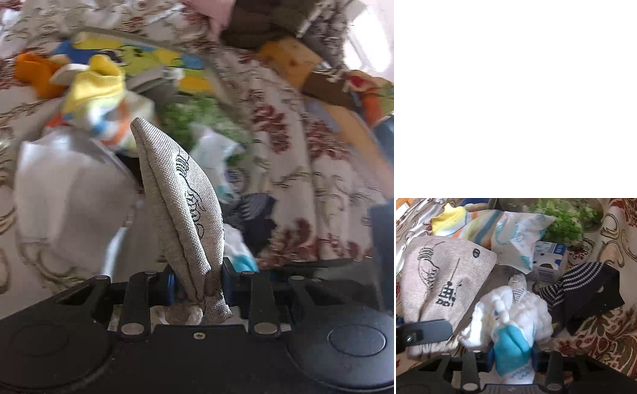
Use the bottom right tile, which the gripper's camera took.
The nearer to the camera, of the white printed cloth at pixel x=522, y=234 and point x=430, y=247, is point x=430, y=247.
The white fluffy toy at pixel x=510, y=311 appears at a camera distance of 13.2 centimetres.
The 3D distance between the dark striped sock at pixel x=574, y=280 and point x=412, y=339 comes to 16.9 centimetres.
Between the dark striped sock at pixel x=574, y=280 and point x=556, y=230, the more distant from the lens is point x=556, y=230.
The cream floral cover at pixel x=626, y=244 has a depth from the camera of 17.1 centimetres.
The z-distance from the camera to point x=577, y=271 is 15.7 centimetres.
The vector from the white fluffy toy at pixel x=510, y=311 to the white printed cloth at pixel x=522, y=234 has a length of 9.4 centimetres.
